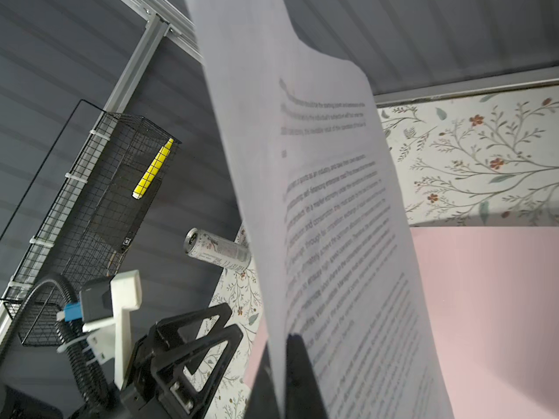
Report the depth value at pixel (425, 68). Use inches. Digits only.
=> 19.4
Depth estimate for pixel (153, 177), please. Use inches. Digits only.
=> 21.0
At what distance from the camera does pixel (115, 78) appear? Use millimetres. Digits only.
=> 601
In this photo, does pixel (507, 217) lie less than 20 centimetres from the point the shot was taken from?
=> No
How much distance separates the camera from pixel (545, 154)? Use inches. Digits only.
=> 13.7
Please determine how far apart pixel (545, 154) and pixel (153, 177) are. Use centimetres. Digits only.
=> 58.2
